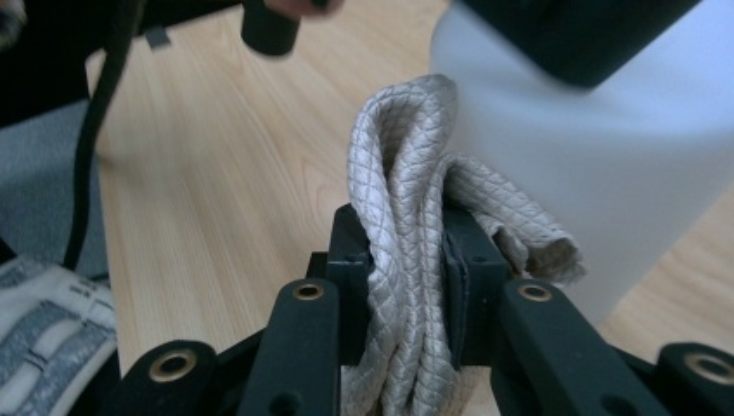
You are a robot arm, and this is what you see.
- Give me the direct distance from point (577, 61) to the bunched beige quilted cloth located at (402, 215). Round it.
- About 4 centimeters.
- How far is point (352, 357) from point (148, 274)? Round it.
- About 17 centimeters.
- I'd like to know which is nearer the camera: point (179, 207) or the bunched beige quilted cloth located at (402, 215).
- The bunched beige quilted cloth located at (402, 215).
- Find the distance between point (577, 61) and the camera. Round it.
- About 6 centimeters.
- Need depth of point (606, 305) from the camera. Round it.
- About 15 centimeters.
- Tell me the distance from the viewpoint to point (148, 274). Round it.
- About 20 centimeters.
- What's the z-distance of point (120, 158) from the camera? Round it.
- About 27 centimeters.
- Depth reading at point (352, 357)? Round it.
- About 8 centimeters.
